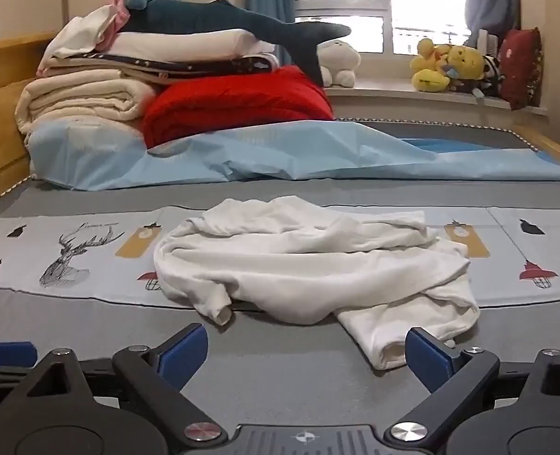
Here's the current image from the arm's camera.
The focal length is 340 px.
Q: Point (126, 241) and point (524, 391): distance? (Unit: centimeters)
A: approximately 73.1 cm
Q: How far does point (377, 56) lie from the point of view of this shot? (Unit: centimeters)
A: approximately 207.9 cm
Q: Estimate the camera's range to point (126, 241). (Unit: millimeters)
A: approximately 686 mm
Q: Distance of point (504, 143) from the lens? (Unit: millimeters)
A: approximately 1289 mm
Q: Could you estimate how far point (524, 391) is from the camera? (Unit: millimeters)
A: approximately 59 mm
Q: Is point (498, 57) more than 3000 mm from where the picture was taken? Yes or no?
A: no
